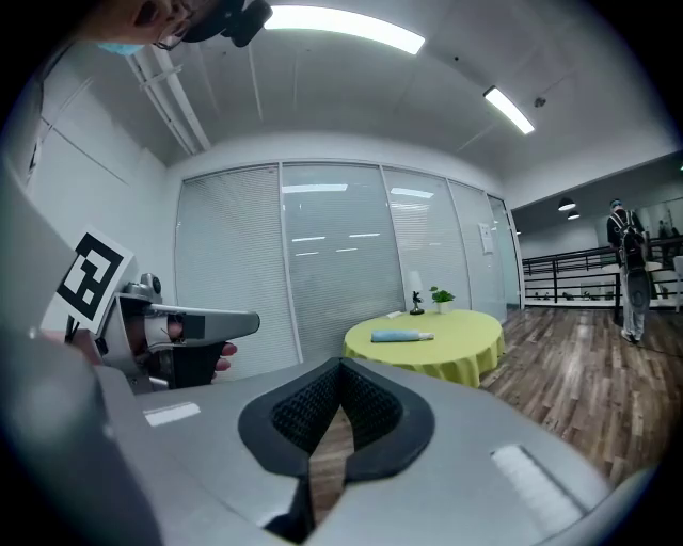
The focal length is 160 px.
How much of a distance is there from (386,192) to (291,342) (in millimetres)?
1801

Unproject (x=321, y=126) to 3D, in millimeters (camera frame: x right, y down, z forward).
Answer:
(-242, -1793, 1540)

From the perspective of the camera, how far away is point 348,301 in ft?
4.778

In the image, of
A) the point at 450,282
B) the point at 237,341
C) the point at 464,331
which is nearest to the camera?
the point at 464,331

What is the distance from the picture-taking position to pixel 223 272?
1.214 meters

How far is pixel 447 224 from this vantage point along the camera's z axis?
6.017 ft

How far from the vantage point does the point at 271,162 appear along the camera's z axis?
1352mm

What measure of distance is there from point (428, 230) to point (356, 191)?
950mm

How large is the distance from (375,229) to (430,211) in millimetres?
857

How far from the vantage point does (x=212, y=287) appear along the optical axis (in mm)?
1181

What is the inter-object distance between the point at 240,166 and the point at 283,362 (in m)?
1.907

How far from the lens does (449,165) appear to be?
6.533 ft

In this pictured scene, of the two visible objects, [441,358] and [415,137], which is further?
[415,137]

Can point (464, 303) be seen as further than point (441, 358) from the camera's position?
Yes

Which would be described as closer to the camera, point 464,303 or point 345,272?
point 345,272

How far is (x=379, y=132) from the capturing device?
172.5 centimetres

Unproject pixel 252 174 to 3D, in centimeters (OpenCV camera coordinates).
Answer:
(-88.0, -98.6, 132.2)

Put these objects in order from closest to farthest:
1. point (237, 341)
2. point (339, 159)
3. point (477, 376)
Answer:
point (477, 376) < point (237, 341) < point (339, 159)

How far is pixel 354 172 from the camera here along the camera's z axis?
1.581 metres

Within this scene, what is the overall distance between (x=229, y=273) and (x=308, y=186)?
1094 millimetres

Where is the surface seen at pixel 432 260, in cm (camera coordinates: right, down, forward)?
(105.0, -15.6, 171.5)

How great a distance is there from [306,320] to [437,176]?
2.487 metres

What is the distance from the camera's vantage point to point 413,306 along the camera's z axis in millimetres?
1600
